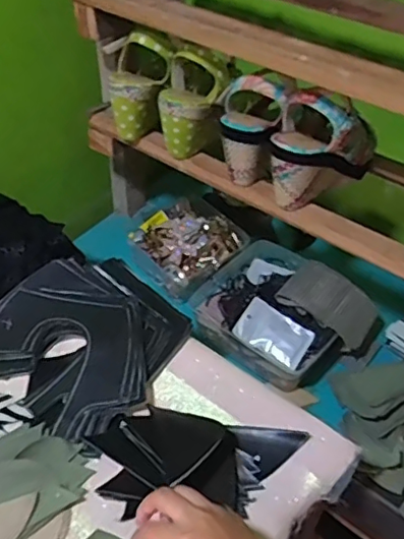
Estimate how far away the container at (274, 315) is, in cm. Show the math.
Edges: (223, 266), (362, 356)
Actual size ~ 23.9 cm
Size in pixels = sqrt((362 - 223)**2 + (356 - 266)**2) = 166 px
Focal length ~ 580 px
Distance from the camera = focal length * actual size / size in pixels = 580 * 23.9 / 166 = 83.5 cm
